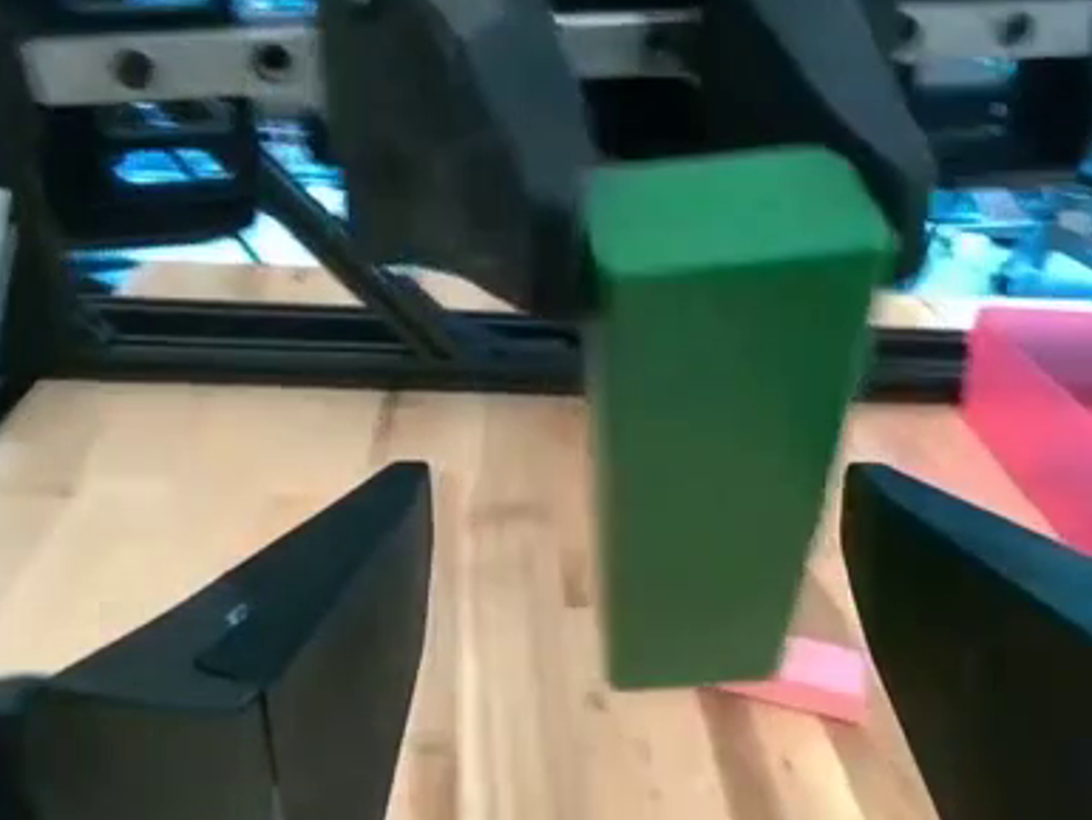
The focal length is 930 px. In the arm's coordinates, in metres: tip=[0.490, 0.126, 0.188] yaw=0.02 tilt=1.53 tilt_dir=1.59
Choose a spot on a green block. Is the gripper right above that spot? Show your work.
Green block: at (738, 239)
Where the gripper would land: (647, 600)
Gap right in the picture ≈ 0.000 m
Gap up in the picture ≈ -0.022 m, after correcting for the viewing angle (in raw pixels, the point is above the landing spot)
Picture right, in the arm's axes = (cos(yaw), sin(yaw)) = (cos(0.02), sin(0.02)) = (1.000, 0.020)
Picture up, in the arm's axes = (-sin(yaw), cos(yaw)) = (-0.020, 1.000)
Move = gap right * picture right + gap up * picture up = 0.000 * (1.000, 0.020) + (-0.022) * (-0.020, 1.000) = (0.000, -0.022) m
Goal = tip + move = (0.490, 0.126) + (0.000, -0.022) = (0.490, 0.104) m
Distance to move = sqrt(0.000^2 + (-0.022)^2) = 0.022 m
Lined up (within 0.02 m)? 0.022 >= 0.02, so no
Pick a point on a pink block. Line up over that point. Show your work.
Pink block: at (821, 682)
Where the gripper would land: (647, 600)
Gap right in the picture ≈ 0.094 m
Gap up in the picture ≈ 0.166 m, after correcting for the viewing angle (in raw pixels, the point is below the landing spot)
Picture right, in the arm's axes = (cos(yaw), sin(yaw)) = (cos(0.02), sin(0.02)) = (1.000, 0.020)
Picture up, in the arm's axes = (-sin(yaw), cos(yaw)) = (-0.020, 1.000)
Move = gap right * picture right + gap up * picture up = 0.094 * (1.000, 0.020) + 0.166 * (-0.020, 1.000) = (0.091, 0.168) m
Goal = tip + move = (0.490, 0.126) + (0.091, 0.168) = (0.581, 0.294) m
Distance to move = sqrt(0.091^2 + 0.168^2) = 0.191 m
Lined up to begin with (within 0.02 m)? 0.191 >= 0.02, so no
